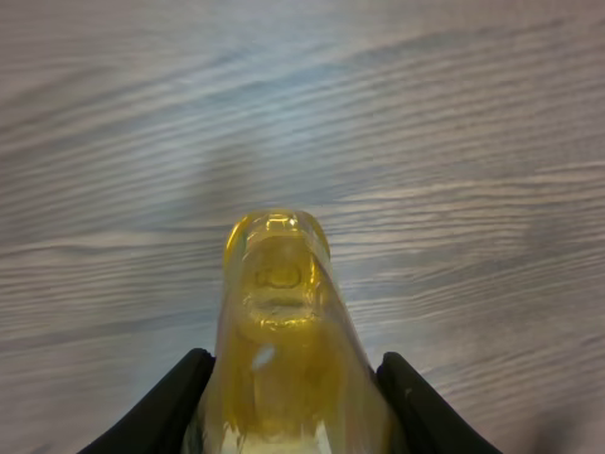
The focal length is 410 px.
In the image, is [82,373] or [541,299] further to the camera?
[541,299]

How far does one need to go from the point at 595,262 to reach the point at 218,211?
342mm

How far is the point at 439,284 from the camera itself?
357mm

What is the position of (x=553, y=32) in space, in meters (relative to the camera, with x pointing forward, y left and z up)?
(0.337, -0.206, 0.160)

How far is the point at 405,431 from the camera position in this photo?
0.244 feet

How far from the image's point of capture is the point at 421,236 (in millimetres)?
347

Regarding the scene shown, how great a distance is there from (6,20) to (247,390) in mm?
332

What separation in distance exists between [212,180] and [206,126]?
0.134ft

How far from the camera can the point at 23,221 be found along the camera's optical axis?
0.298 meters

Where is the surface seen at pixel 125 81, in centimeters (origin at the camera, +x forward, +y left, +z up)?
(29.4, 12.9, 10.6)

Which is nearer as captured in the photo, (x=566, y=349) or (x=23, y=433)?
(x=23, y=433)

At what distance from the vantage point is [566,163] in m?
0.358

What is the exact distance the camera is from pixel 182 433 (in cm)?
7.4

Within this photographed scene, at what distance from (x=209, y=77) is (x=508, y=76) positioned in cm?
24.1

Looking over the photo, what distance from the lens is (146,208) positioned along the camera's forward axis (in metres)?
0.310

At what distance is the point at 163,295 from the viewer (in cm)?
32.2

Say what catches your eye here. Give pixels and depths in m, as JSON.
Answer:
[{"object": "yellow bottle", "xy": [281, 314], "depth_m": 0.082}]

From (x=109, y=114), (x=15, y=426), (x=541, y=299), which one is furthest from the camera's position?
(x=541, y=299)
